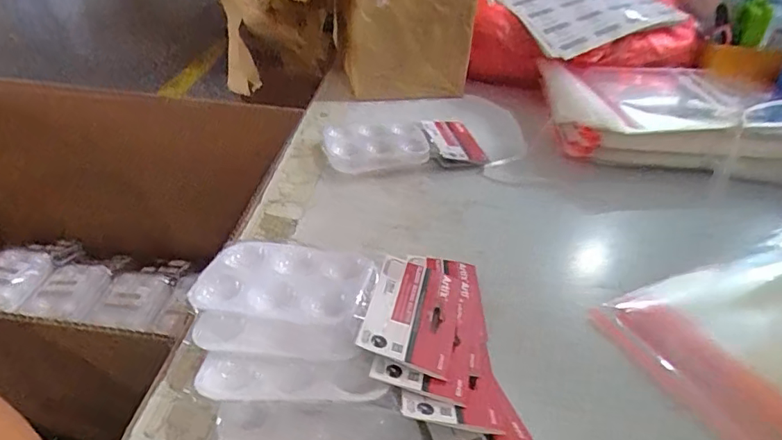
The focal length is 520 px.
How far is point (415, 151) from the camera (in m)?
0.651
